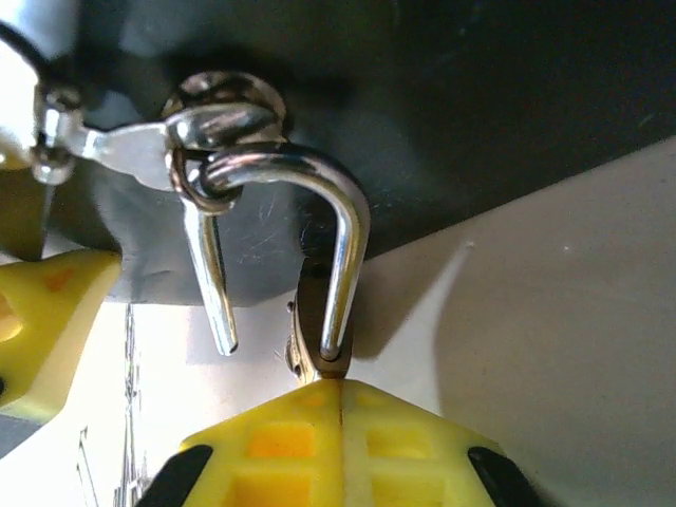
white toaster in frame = No
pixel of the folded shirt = Folded shirt not found
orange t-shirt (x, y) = No orange t-shirt visible
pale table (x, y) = x=549, y=317
